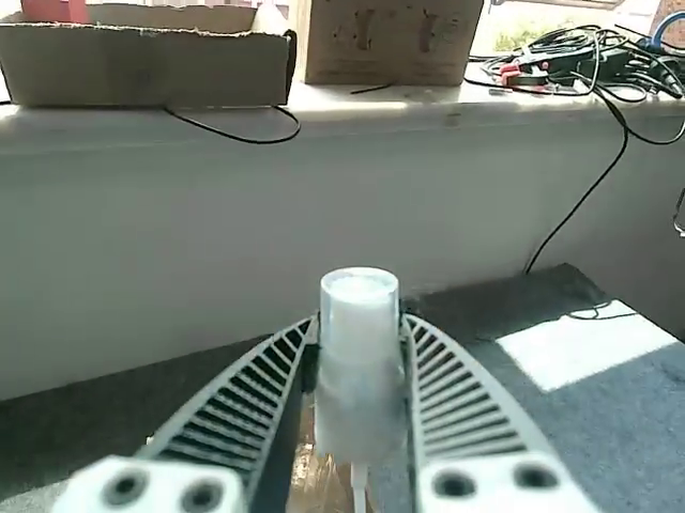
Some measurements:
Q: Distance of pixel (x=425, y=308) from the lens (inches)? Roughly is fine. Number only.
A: 24
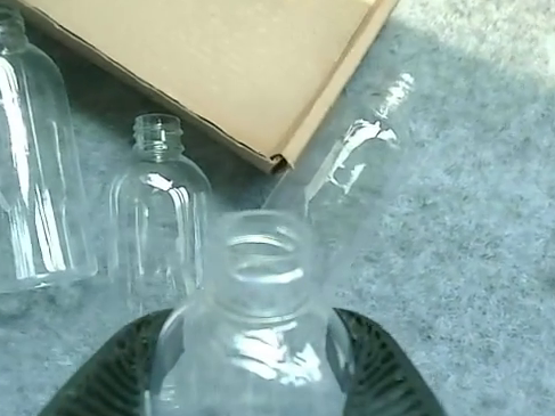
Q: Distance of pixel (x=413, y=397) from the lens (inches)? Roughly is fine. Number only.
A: 4
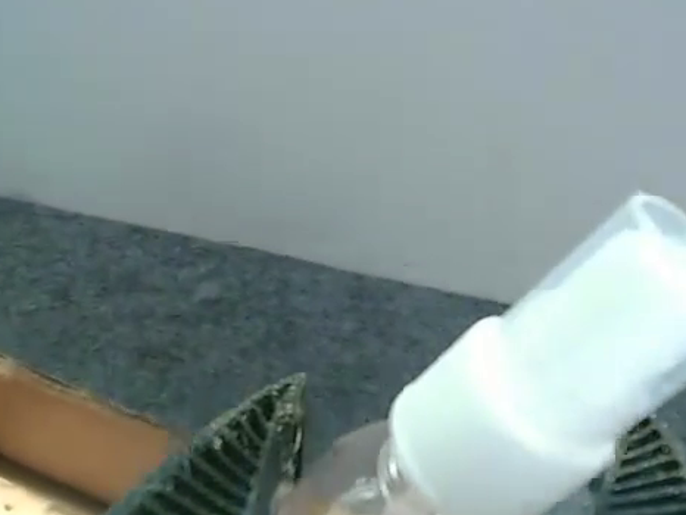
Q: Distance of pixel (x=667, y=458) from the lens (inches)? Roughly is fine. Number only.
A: 4
